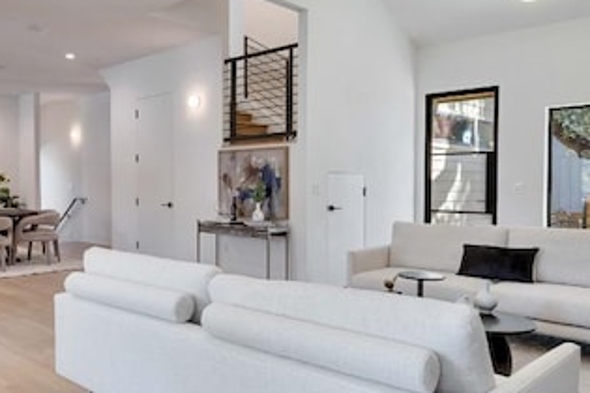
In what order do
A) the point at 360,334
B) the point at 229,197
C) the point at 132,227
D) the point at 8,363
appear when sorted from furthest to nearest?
the point at 132,227 > the point at 229,197 > the point at 8,363 > the point at 360,334

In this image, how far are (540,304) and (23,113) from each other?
9.36 metres

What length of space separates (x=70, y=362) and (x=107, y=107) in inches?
325

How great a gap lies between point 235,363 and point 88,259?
1.25 meters

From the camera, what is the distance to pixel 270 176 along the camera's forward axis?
20.5 feet

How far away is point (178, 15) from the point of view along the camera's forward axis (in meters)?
6.12

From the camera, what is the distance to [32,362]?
3.55 metres

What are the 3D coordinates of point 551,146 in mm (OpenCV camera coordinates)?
(2919, -585, 7089)

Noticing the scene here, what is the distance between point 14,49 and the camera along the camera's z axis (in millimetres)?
6927

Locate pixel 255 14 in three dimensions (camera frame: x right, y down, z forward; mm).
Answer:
(-614, -2654, 8018)

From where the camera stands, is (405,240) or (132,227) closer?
(405,240)

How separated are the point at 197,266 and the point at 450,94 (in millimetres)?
6191

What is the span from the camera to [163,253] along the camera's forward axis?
7680mm

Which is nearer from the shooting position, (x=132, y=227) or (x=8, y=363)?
(x=8, y=363)

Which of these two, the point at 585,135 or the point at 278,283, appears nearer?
the point at 278,283

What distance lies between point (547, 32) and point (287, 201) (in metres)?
3.72

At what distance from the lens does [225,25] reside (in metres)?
6.65

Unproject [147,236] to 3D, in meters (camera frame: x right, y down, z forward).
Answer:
(-2.20, 0.59, 7.88)

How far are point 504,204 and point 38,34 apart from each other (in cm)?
609

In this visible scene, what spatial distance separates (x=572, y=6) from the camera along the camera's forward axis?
6684 millimetres

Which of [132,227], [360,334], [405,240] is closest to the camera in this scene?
[360,334]

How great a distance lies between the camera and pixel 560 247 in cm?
483

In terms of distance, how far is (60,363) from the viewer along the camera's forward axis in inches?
112
